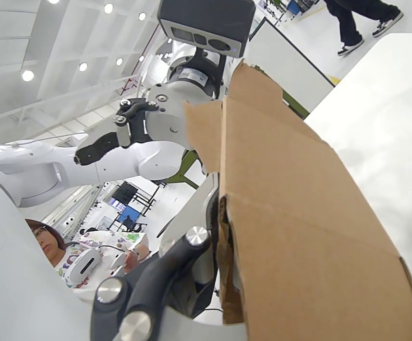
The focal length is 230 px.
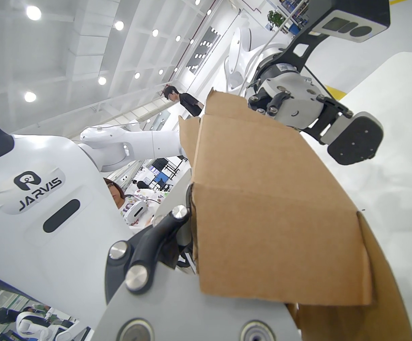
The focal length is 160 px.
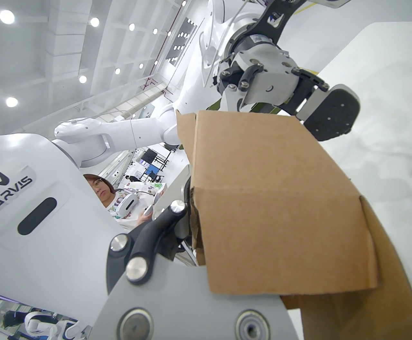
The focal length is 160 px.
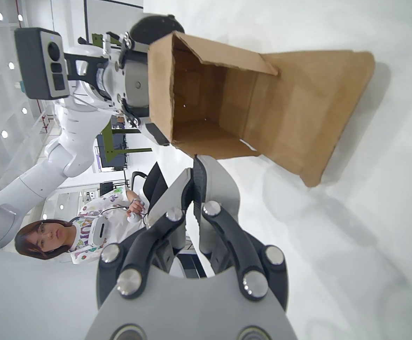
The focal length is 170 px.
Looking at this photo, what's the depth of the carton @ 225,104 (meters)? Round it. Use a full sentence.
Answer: The camera sees the carton @ 225,104 at a depth of 0.18 m.
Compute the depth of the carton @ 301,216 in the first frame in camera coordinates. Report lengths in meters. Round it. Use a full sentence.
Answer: The carton @ 301,216 in the first frame lies at roughly 0.08 m from the camera.
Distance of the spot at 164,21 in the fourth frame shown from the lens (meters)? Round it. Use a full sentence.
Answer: The spot at 164,21 in the fourth frame shown sits 0.15 m from the camera.
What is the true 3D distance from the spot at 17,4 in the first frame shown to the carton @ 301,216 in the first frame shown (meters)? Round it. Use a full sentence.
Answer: The actual distance between the spot at 17,4 in the first frame shown and the carton @ 301,216 in the first frame shown is close to 5.61 m.
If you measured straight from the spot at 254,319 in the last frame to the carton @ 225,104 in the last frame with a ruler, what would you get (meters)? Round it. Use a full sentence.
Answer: In the real scene, the spot at 254,319 in the last frame and the carton @ 225,104 in the last frame are separated by 0.18 m, point to point.
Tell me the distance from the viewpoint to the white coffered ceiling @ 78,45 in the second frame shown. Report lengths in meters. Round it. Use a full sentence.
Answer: The camera sees the white coffered ceiling @ 78,45 in the second frame shown at a depth of 3.44 m.
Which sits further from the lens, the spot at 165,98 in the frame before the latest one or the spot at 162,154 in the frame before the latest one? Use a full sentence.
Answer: Of the spot at 162,154 in the frame before the latest one and the spot at 165,98 in the frame before the latest one, the camera is farther from the spot at 165,98 in the frame before the latest one.
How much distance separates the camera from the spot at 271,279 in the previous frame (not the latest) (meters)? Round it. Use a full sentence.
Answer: The depth of the spot at 271,279 in the previous frame (not the latest) is 0.05 m.
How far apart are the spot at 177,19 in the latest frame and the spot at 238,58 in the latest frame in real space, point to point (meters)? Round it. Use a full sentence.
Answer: In the real scene, the spot at 177,19 in the latest frame and the spot at 238,58 in the latest frame are separated by 0.25 m, point to point.
